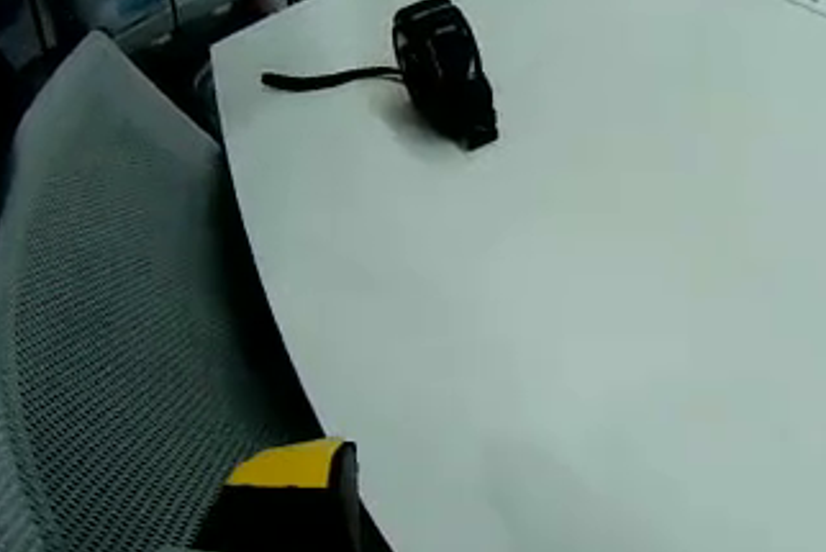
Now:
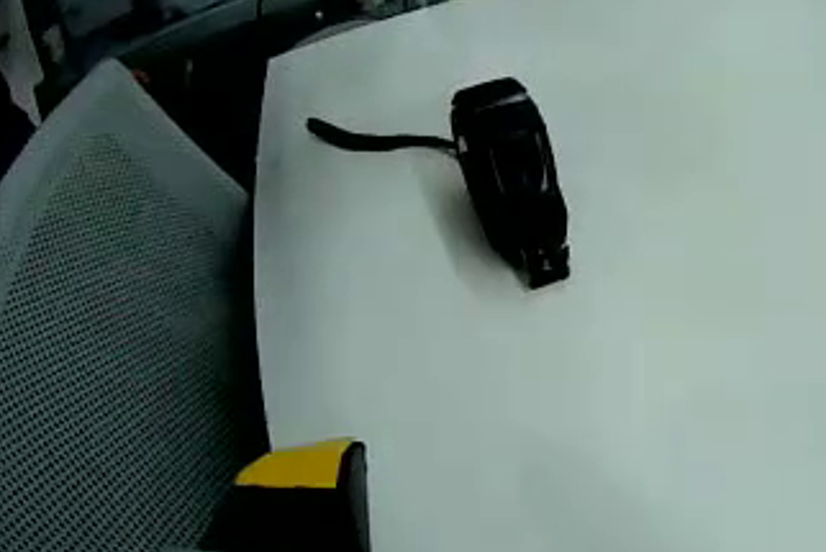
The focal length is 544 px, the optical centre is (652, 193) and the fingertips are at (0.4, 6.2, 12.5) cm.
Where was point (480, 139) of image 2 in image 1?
[419, 35]
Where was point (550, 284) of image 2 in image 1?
[487, 144]
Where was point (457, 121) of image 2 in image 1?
[399, 30]
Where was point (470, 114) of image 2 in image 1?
[409, 21]
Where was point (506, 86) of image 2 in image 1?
[437, 0]
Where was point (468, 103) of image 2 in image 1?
[407, 15]
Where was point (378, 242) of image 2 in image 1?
[340, 147]
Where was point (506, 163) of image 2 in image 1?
[442, 52]
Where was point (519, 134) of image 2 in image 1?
[451, 29]
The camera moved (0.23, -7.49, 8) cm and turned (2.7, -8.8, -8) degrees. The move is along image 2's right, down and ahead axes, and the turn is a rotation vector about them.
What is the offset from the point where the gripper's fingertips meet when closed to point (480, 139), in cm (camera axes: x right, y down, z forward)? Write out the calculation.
Match in image 1: (419, 35)
Lens distortion: too large to triangulate
Depth by eye ≈ 27.0 cm
Right of the camera ≈ -8.8 cm
Down from the camera ≈ -2.8 cm
Offset = (right, down, depth) − fingertips = (-8.8, -2.8, 27.0) − (0.4, 6.2, 12.5) = (-9.2, -9.0, 14.5) cm
Would the fingertips close on that exact spot? no
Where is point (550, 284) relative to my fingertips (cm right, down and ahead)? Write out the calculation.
Match in image 1: (487, 144)
Lens distortion: small
With the camera's turn undone = (487, 144) rotated by (-2.7, 8.8, 8) degrees = (581, 155)
Shift in y = 155 − 284 = -129 px
Pixels from centre = 155 − 193 = -38 px
Depth = (focal length × move down − pixels from centre × move ahead) / shift = (544 × (-7.49) − (-38) × 8) / (-129) = (-4074.56 − (-304)) / (-129) = -3770.56 / (-129) = 29.2 cm
Right of the camera ≈ -5.6 cm
Down from the camera ≈ 5.0 cm
Offset = (right, down, depth) − fingertips = (-5.6, 5.0, 29.2) − (0.4, 6.2, 12.5) = (-6.0, -1.2, 16.7) cm
Would the fingertips close on that exact spot? no
